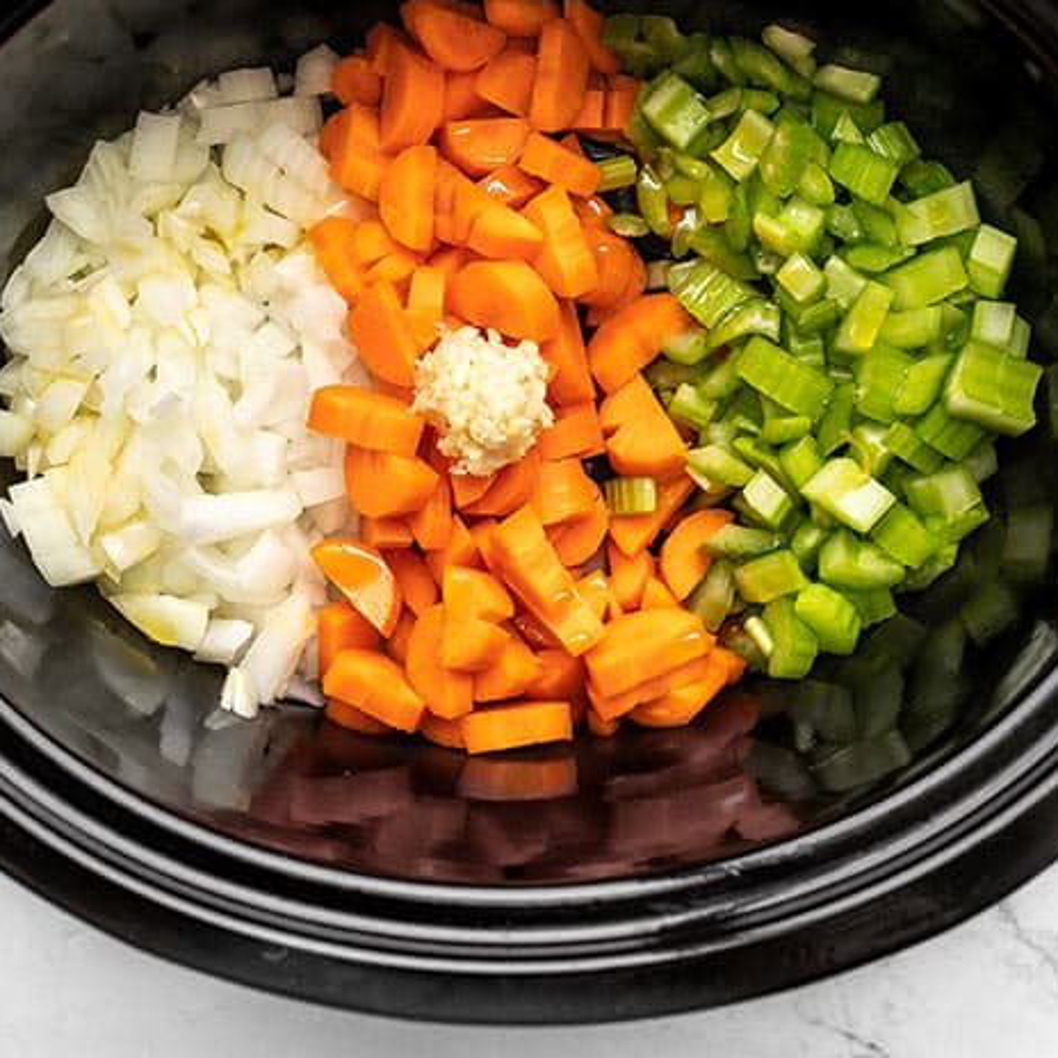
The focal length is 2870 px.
Compute the depth of the pile of green celery seen at (819, 338) in camera coordinates.
Answer:
That's 716mm.
Report the depth value at the minced garlic seen at (482, 397).
Answer:
It's roughly 689mm from the lens.
From where this photo was taken, how far away is the spot at (735, 165)?
Answer:
About 715mm from the camera.
Kindly provide the distance between the sliced carrot seen at (541, 580) and the minced garlic seen at (482, 397).
Answer:
Roughly 49mm.
What is the depth value of the pile of orange carrot seen at (536, 272)?
Answer:
Estimated at 709mm.
